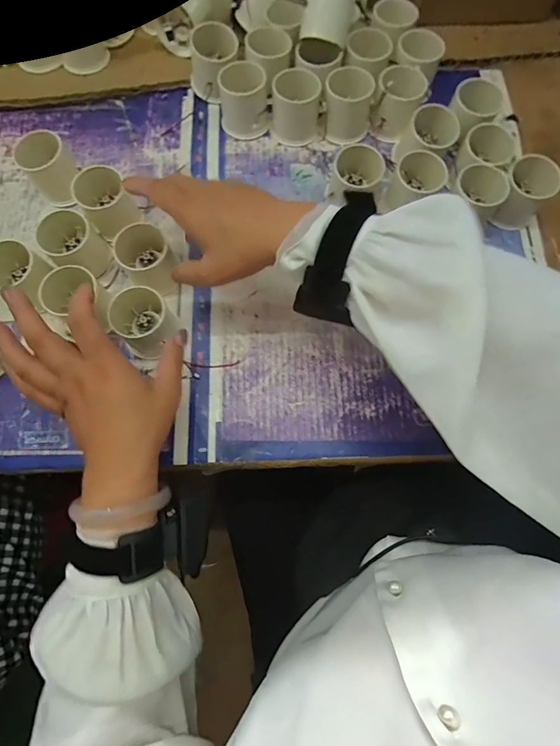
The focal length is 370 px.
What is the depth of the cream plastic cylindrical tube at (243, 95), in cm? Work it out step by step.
Endpoints: (240, 60), (245, 140)
Actual size ~ 8.9 cm
Apparent size = sqrt((245 - 240)**2 + (140 - 60)**2) = 80 px
Distance = focal length * actual size / apparent size = 370 * 8.9 / 80 = 41.2 cm
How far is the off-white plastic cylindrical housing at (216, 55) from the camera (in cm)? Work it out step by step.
Endpoints: (214, 21), (214, 103)
Actual size ~ 9.4 cm
Apparent size = 103 - 21 = 82 px
Distance = focal length * actual size / apparent size = 370 * 9.4 / 82 = 42.4 cm
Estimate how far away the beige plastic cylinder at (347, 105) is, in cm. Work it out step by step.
Endpoints: (350, 65), (350, 143)
Actual size ~ 8.7 cm
Apparent size = 143 - 65 = 78 px
Distance = focal length * actual size / apparent size = 370 * 8.7 / 78 = 41.3 cm
